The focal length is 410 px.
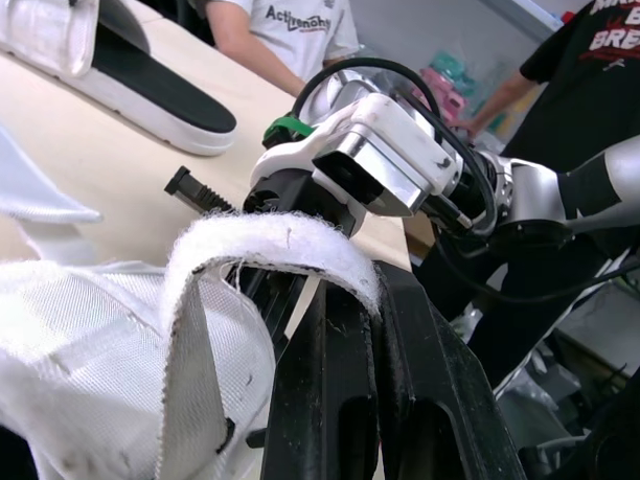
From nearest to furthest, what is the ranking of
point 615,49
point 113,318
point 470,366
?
point 470,366
point 113,318
point 615,49

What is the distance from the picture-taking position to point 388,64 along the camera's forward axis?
0.246 metres

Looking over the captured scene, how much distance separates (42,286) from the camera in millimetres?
138

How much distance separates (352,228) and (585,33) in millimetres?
1032

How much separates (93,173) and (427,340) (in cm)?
26.2

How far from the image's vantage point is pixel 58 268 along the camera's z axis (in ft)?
0.492

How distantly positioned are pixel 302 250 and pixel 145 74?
0.346 m

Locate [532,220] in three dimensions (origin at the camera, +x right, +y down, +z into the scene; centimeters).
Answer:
(17.2, -1.6, 32.8)

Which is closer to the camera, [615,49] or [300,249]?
[300,249]

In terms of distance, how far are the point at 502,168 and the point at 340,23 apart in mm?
1022

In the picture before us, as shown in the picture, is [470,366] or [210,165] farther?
[210,165]

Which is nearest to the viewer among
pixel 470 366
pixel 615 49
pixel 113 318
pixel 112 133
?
pixel 470 366

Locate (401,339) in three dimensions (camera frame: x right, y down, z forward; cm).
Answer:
(1.3, 1.6, 6.4)

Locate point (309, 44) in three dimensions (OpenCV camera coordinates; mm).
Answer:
(-29, -510, 1073)

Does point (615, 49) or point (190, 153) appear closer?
point (190, 153)

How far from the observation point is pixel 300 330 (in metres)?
0.068

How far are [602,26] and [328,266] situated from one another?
3.664 feet

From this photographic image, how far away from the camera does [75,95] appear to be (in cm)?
31.7

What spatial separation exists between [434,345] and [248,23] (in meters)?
1.056

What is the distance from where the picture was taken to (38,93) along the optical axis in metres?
0.293

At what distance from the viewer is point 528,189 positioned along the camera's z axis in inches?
13.13

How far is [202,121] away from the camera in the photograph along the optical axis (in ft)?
1.114

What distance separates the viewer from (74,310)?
0.447 feet
